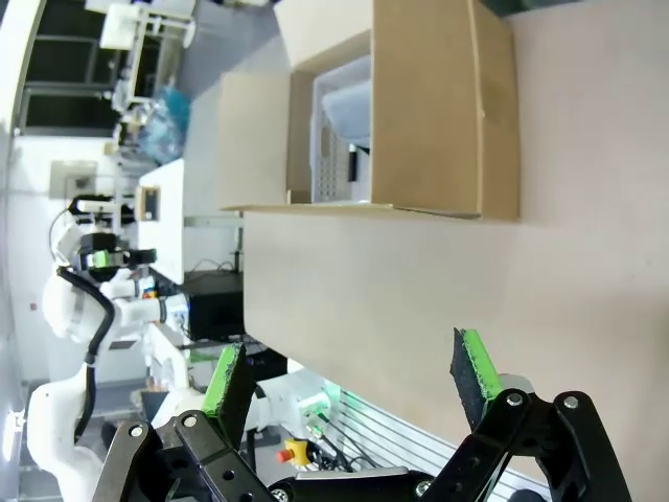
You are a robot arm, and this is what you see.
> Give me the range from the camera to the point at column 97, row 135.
434.0 centimeters.
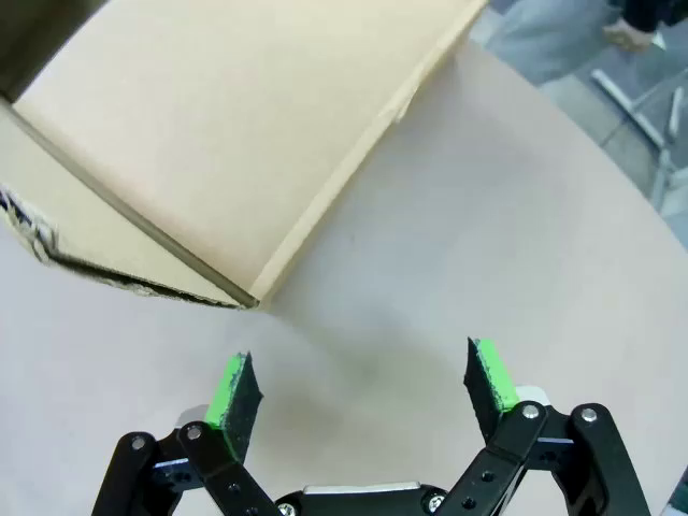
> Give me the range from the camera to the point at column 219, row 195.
14.2 centimeters.
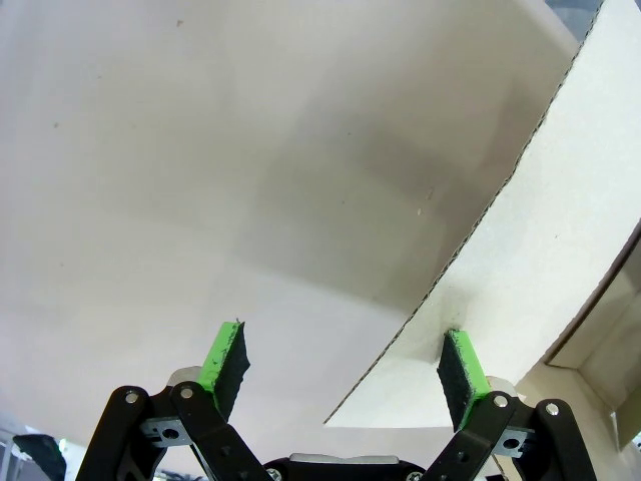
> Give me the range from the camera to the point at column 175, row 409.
9.3 centimeters.
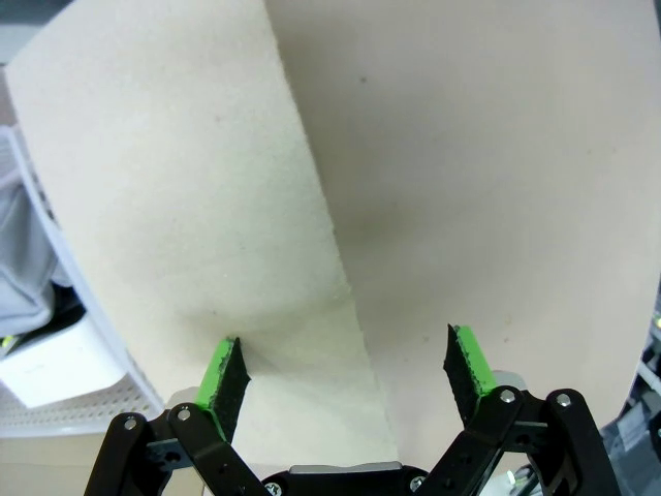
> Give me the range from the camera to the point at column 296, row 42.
20.9 centimeters.
